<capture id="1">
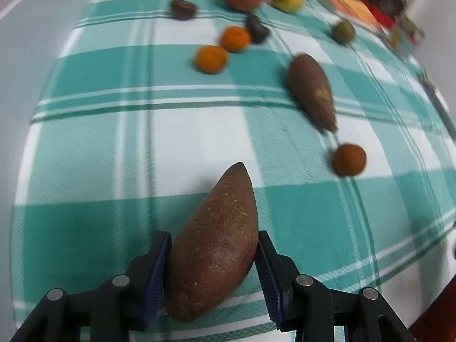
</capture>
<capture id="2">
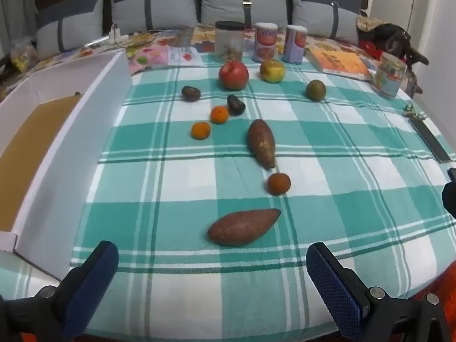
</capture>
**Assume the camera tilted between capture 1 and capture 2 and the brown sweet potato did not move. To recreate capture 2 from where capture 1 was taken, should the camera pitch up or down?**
Up

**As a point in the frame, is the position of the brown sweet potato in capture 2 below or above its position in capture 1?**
Below

